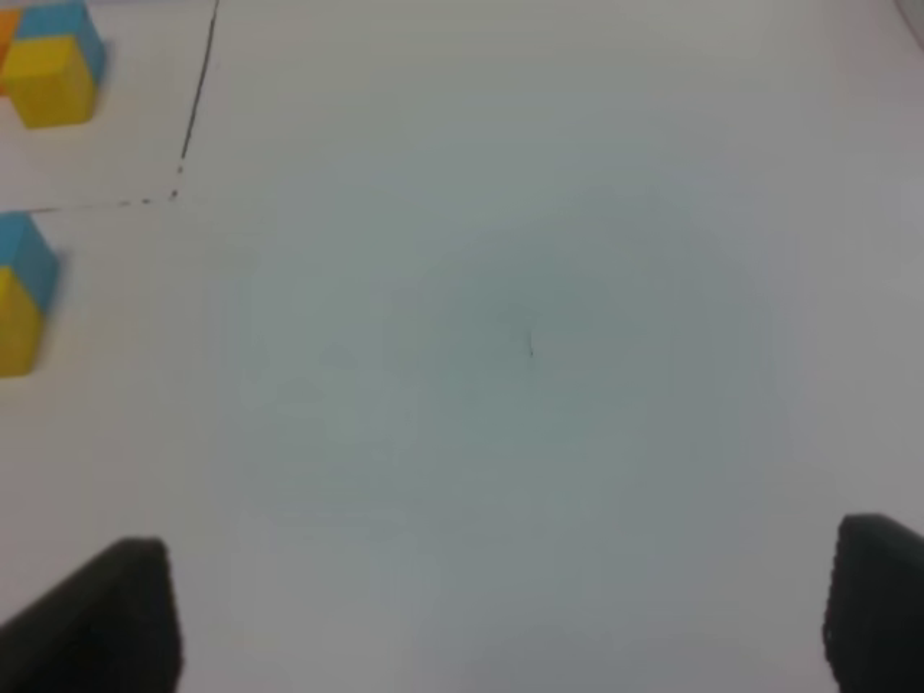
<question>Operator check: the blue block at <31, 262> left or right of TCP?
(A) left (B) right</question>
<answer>(A)</answer>
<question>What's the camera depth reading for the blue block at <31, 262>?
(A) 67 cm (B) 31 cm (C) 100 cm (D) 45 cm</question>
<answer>(D)</answer>
